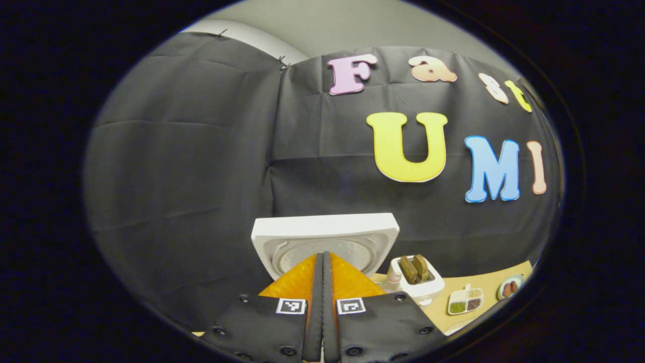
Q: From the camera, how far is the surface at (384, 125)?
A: 624 millimetres
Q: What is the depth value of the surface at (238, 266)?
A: 617 millimetres
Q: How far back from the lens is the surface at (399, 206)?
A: 626 millimetres
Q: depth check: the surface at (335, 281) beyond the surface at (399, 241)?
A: Nope
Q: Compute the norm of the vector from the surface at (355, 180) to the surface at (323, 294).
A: 647 millimetres
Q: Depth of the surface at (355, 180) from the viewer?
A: 699 millimetres
